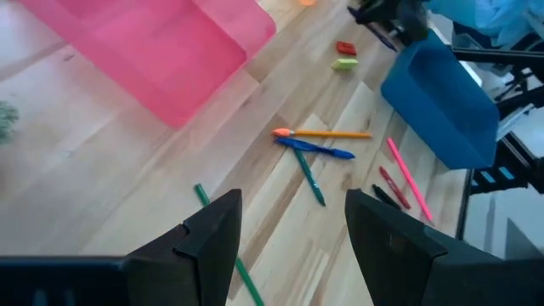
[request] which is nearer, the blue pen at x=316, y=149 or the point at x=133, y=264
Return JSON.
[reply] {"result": "point at x=133, y=264"}
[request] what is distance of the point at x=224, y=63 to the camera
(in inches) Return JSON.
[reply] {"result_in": 15.0}
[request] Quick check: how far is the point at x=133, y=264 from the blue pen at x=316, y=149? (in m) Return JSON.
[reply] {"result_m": 0.383}
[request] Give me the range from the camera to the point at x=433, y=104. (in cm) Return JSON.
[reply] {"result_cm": 48.2}
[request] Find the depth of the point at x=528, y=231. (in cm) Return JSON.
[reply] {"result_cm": 234.5}
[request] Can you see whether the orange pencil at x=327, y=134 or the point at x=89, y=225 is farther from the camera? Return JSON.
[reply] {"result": "orange pencil at x=327, y=134"}
